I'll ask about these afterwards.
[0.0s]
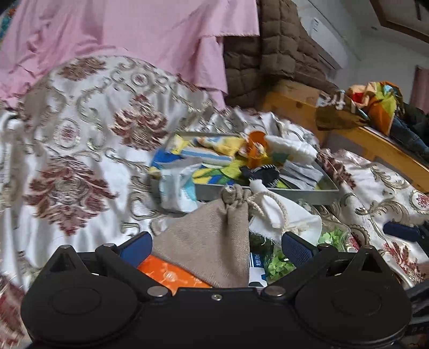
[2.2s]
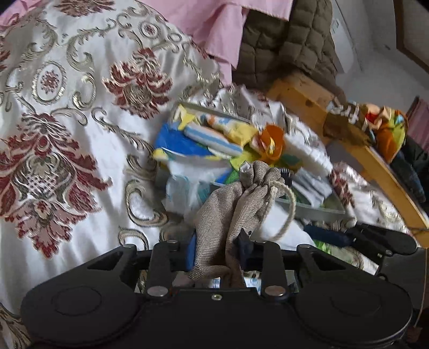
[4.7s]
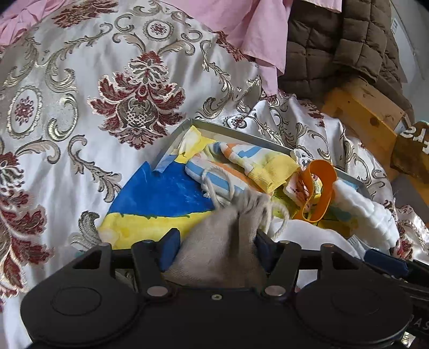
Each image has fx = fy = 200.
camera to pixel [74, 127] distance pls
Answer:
Estimated at 23.3 centimetres.
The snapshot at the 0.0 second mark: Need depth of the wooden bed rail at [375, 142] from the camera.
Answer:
That's 44.9 centimetres.
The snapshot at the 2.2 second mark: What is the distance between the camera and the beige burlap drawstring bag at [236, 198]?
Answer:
Roughly 16.4 centimetres from the viewpoint.
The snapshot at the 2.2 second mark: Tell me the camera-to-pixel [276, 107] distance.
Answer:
It's 58.2 centimetres away.
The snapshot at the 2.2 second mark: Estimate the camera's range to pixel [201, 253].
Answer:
Estimated at 13.1 centimetres.
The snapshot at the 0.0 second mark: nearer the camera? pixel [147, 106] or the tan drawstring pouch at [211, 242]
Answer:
The tan drawstring pouch at [211, 242] is nearer the lens.
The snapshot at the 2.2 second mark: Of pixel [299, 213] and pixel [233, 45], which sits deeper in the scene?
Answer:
Pixel [233, 45] is the farther one.
